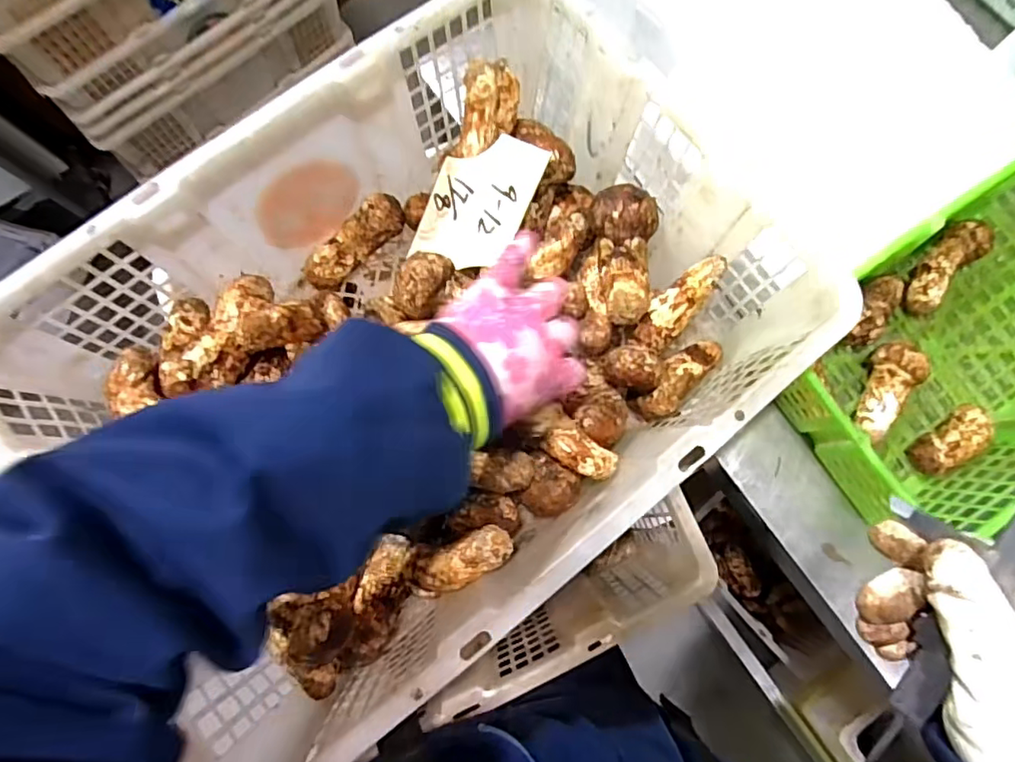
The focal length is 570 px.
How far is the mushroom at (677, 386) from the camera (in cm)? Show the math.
Edges: (711, 341), (645, 420)
Physical span ≈ 8.7 cm
Span in pixels = √((711 - 645)² + (420 - 341)²) = 103 px
Distance from the camera = focal length · physical span / span in pixels = 570 · 8.7 / 103 = 48.1 cm
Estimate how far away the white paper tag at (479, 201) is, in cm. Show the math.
Edges: (514, 137), (455, 269)
Physical span ≈ 11.6 cm
Span in pixels = √((514 - 455)² + (269 - 137)²) = 145 px
Distance from the camera = focal length · physical span / span in pixels = 570 · 11.6 / 145 = 45.6 cm
